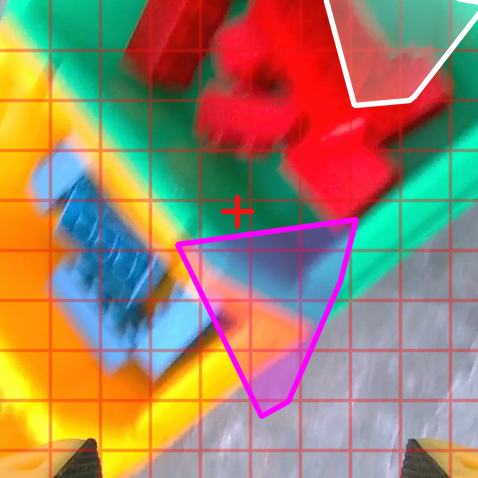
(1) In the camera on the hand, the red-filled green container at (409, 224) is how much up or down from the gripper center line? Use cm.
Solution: up 1.1 cm
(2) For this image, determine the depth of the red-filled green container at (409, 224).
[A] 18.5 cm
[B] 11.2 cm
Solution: A
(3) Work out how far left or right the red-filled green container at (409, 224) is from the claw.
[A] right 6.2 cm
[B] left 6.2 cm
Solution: A
